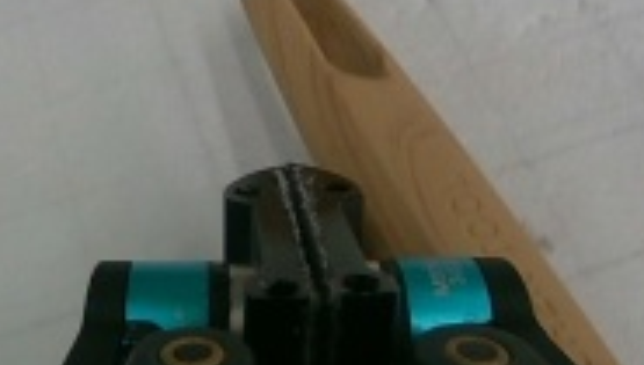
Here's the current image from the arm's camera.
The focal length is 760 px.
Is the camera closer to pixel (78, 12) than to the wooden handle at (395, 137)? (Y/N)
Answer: N
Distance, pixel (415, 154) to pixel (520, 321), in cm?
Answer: That's roughly 3.2 centimeters.
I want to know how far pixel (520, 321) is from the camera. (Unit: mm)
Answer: About 76 millimeters from the camera.
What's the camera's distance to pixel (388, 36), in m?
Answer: 0.137 meters, roughly.
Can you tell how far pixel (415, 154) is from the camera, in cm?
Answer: It's roughly 10.2 centimeters from the lens.
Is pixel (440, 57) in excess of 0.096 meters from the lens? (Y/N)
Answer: Y
